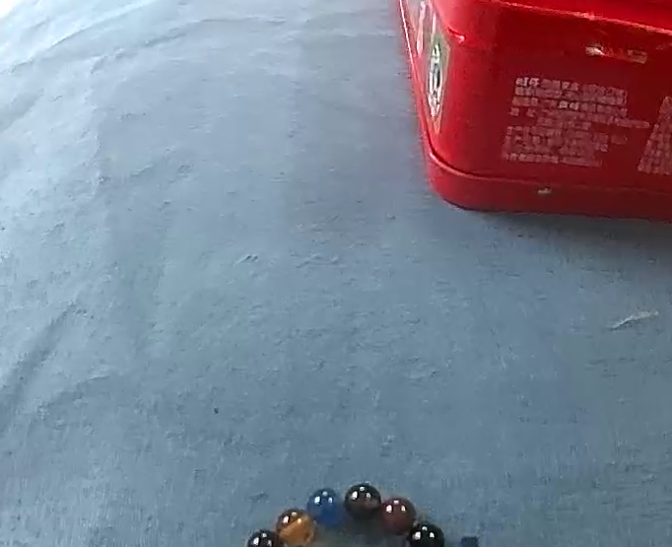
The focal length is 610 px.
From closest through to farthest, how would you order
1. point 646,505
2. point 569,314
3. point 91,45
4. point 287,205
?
point 646,505
point 569,314
point 287,205
point 91,45

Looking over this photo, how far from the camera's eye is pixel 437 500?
123mm

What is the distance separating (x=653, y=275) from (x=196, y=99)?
0.182 meters

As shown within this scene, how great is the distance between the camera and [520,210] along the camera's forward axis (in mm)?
184

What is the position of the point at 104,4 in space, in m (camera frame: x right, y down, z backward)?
(-0.147, -0.174, -0.336)

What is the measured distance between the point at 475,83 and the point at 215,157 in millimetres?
94

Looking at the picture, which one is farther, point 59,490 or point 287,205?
point 287,205

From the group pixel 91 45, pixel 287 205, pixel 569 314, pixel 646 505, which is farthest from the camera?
pixel 91 45

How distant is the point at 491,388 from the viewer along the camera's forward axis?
0.465ft

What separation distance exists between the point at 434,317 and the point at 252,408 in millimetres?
52

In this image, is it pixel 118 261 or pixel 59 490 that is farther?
pixel 118 261

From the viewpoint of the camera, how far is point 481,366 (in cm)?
14.6

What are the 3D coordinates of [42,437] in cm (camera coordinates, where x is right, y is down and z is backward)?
(-7.6, 3.7, -13.8)

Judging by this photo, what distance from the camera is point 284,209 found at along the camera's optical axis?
0.187 meters

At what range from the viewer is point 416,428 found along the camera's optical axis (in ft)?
0.445

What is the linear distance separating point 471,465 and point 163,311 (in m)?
0.091

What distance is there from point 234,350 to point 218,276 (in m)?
0.026

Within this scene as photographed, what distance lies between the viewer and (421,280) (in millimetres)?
166

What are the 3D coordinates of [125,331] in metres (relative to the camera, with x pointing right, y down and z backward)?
(-0.057, 0.013, -0.158)

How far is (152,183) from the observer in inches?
7.86

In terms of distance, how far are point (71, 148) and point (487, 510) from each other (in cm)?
19.9

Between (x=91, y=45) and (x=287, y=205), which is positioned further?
(x=91, y=45)

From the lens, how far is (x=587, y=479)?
0.124 meters
